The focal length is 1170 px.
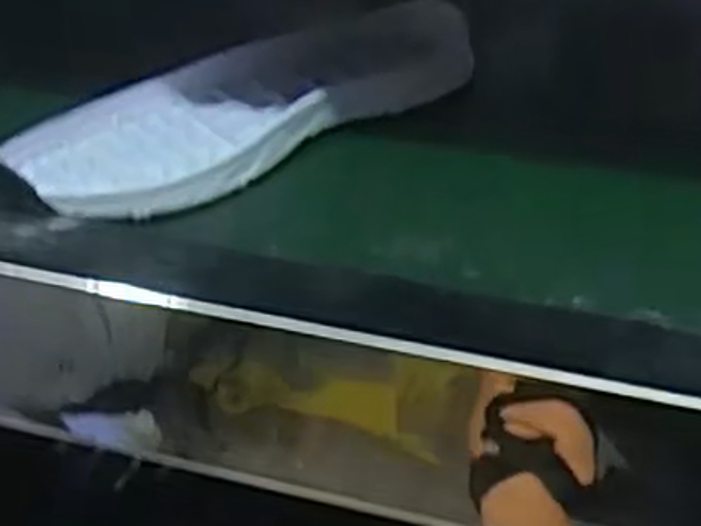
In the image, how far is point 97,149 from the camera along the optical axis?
0.57 m

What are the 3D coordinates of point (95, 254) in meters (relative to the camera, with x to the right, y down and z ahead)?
(-0.105, -0.003, 0.482)

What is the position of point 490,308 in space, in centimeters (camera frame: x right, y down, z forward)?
(5.5, 1.8, 45.9)

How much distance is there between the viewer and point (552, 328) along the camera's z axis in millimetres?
441

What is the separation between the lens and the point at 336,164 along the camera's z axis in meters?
0.58

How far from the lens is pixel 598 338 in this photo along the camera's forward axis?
43.3 centimetres

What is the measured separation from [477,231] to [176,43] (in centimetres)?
28.7

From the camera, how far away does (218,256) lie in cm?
49.3

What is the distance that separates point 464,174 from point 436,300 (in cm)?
13.6

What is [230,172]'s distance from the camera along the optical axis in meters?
0.55

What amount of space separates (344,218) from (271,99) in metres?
0.10

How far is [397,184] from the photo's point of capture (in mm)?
568

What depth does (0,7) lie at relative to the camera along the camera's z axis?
0.73 meters

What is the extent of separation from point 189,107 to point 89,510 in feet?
0.82

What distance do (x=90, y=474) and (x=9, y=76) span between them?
0.23m

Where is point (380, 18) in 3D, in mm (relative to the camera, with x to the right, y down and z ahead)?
(16, -129, 634)

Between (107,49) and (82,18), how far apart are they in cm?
3.3

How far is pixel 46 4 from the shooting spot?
2.426 ft
